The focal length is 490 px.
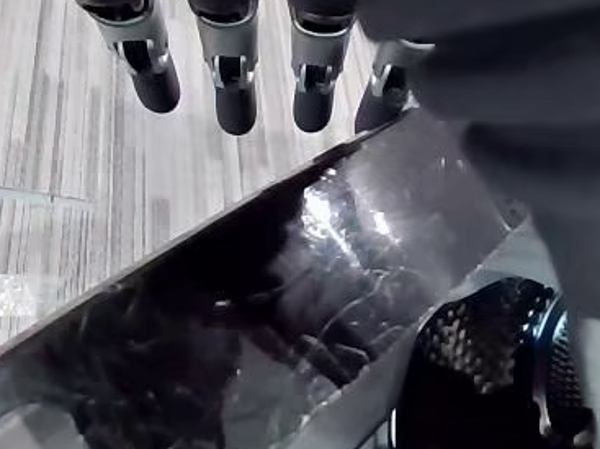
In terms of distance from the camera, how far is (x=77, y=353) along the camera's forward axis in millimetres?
87

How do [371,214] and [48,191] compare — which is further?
[48,191]

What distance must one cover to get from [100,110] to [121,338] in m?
0.77

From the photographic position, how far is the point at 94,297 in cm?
9.1

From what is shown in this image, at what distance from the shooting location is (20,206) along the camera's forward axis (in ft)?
2.21

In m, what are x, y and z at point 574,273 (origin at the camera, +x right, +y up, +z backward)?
(0.040, -0.007, -0.071)

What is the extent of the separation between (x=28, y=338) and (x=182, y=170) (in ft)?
2.44

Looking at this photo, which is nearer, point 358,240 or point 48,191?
point 358,240

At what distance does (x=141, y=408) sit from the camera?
0.287 ft

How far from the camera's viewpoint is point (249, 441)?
0.09 metres

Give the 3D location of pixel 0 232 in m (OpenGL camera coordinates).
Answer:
(-0.377, -0.008, -0.651)

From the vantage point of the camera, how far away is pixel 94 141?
75.6 centimetres

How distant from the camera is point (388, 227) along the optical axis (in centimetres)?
11.3

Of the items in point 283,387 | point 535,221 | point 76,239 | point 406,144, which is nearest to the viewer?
point 535,221

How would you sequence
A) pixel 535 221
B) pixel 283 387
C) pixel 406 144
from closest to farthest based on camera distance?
1. pixel 535 221
2. pixel 283 387
3. pixel 406 144

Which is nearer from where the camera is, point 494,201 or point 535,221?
point 535,221

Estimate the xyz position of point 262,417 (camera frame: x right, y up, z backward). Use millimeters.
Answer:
(-7, -35, -93)

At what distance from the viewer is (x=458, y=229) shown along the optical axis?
121mm

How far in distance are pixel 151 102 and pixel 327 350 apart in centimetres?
12.1

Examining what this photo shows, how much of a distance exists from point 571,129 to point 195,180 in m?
0.78

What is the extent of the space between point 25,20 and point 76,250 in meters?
0.39

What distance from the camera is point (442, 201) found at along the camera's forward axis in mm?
122

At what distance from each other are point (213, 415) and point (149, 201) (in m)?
0.71
